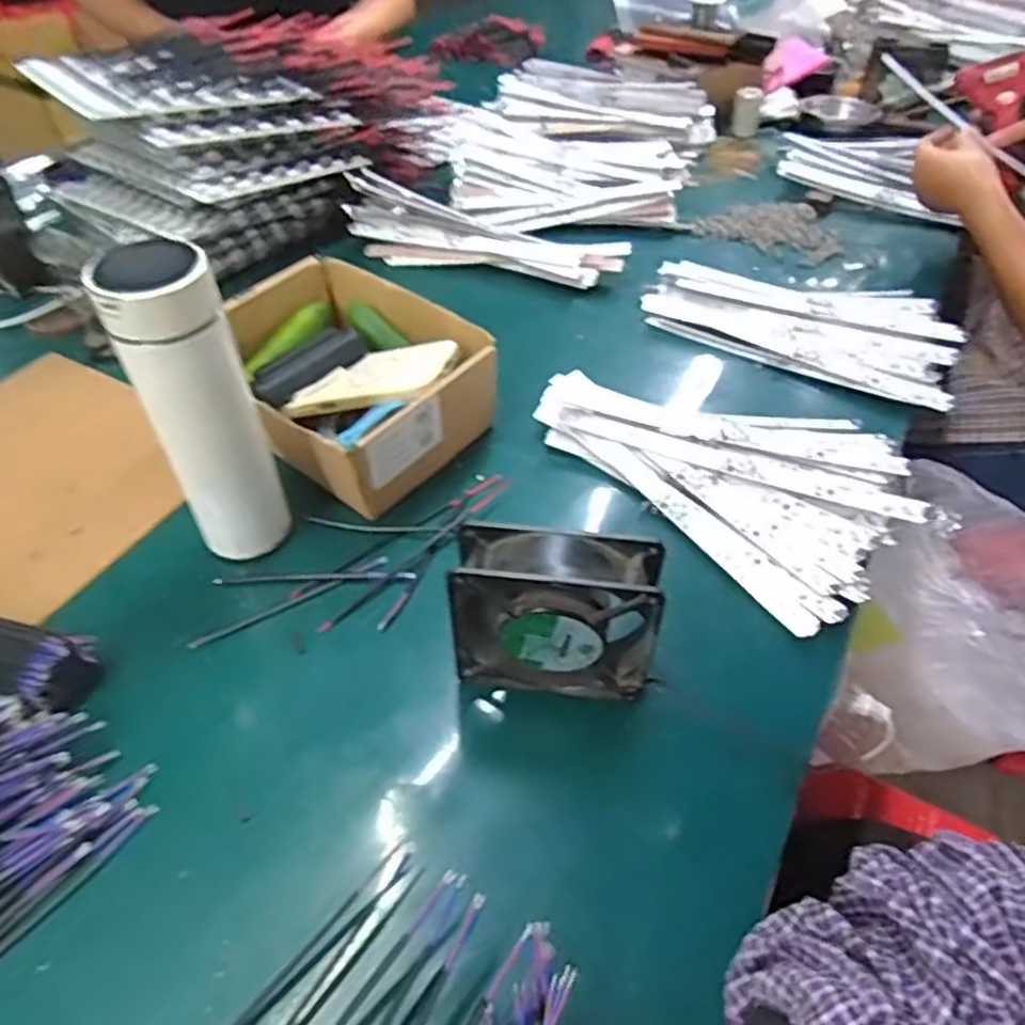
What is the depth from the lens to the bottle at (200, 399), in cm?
48.3
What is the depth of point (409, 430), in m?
0.59
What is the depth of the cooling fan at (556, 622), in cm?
44.7
